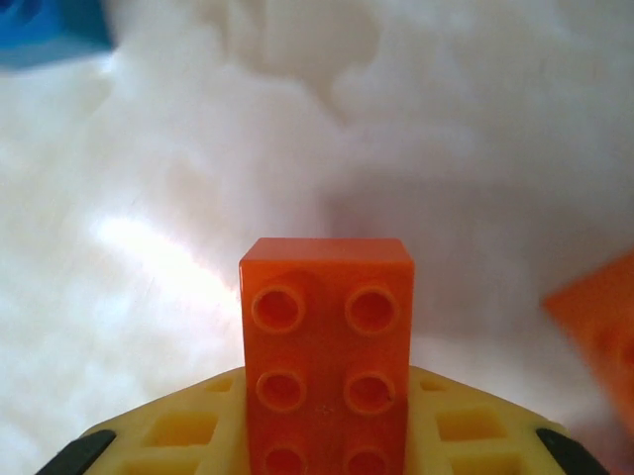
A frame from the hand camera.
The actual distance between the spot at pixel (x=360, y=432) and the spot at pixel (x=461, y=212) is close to 59 millimetres.
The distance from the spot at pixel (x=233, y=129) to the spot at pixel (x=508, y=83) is 69 millimetres.
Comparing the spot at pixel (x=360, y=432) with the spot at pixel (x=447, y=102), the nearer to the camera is the spot at pixel (x=360, y=432).
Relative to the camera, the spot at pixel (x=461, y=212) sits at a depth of 100 millimetres.
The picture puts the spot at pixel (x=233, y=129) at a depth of 102 millimetres.
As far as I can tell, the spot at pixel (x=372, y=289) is 64 millimetres from the camera.
